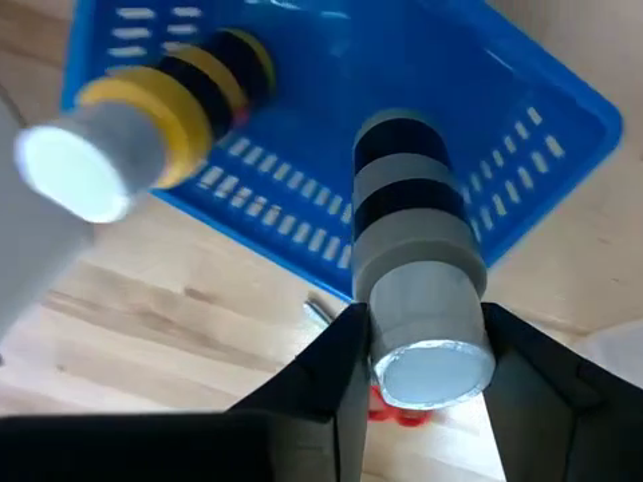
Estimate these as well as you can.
If the photo were rotated 180 degrees, which side would the white cap located at (90, 155) end up on, left or right? -> right
If a spotlight crossed the photo starting at the left edge, would it light the blue basket located at (426, 55) before or after lighting the centre? -> after
